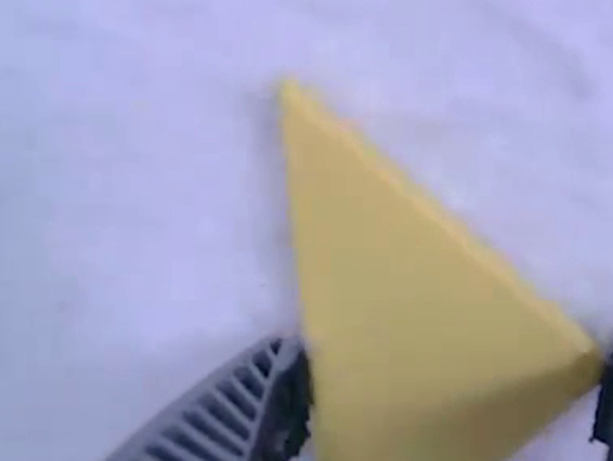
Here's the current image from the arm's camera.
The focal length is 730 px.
what depth is the yellow triangle @ column 414, row 320 at
Give it in millimetres. Number only. 114
is point column 278, row 448 behind point column 222, row 289 depth-wise
(Y/N) N
What's the straight distance from the yellow triangle @ column 414, row 320 over to point column 532, row 176? Give it in millimetres. Number only. 29
Tell me how far it is between point column 534, row 94 and point column 278, row 448. Give it in millimetres. Number only. 63
What's the camera's distance to point column 222, row 317? Give it in millimetres. Number only. 128
